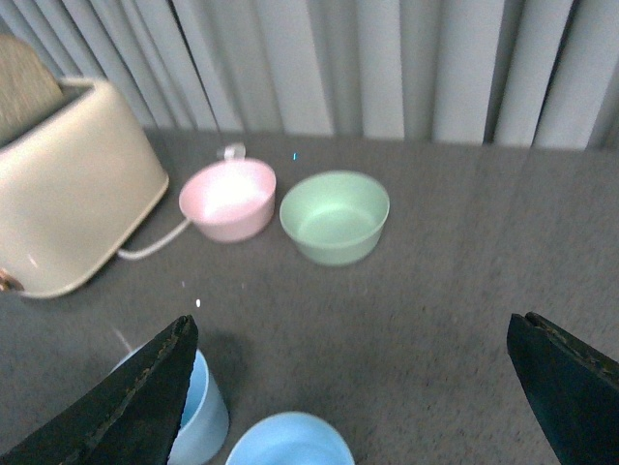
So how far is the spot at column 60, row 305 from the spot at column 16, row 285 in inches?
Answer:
1.9 in.
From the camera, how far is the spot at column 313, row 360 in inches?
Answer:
13.5 in.
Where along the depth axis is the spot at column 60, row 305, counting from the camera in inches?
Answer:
16.8 in.
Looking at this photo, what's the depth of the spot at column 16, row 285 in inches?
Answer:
15.7 in.
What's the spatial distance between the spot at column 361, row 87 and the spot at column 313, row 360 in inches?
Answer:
15.0 in.
